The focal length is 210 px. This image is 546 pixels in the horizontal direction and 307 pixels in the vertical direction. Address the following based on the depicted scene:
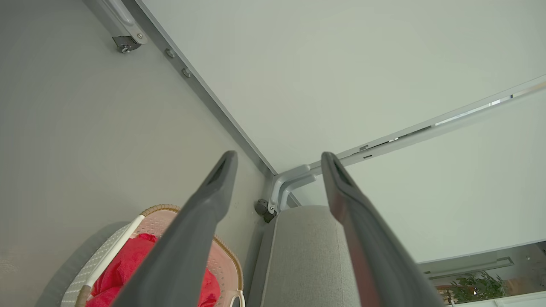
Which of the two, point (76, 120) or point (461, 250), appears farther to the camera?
point (461, 250)

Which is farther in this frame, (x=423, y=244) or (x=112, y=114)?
(x=423, y=244)

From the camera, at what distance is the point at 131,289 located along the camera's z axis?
4.9 cm

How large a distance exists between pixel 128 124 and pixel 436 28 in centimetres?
89.6

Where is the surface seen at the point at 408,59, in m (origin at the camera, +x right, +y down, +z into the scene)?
(0.419, -0.272, 0.632)

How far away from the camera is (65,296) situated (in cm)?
30.2

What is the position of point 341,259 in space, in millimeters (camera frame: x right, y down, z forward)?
(191, 316, 576)

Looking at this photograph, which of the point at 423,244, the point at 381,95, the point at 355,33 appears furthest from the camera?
the point at 423,244

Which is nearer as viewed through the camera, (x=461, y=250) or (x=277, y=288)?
(x=277, y=288)

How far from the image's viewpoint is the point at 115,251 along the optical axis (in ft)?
0.94

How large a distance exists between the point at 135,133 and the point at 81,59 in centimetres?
22.1

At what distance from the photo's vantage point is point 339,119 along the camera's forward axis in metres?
0.79

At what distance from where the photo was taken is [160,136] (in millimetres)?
616

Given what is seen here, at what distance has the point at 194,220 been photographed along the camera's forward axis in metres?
0.07

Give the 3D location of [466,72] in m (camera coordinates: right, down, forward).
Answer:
(0.612, -0.236, 0.630)

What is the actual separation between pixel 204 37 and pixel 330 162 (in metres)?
0.73

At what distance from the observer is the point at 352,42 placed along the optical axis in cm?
62.7

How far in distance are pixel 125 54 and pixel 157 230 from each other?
0.52 meters

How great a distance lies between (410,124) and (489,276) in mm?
5282

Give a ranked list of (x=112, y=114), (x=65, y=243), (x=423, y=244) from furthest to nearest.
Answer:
(x=423, y=244)
(x=112, y=114)
(x=65, y=243)

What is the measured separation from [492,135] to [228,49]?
3.294 feet

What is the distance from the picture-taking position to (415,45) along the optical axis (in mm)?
607

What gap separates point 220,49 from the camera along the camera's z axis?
0.69 meters
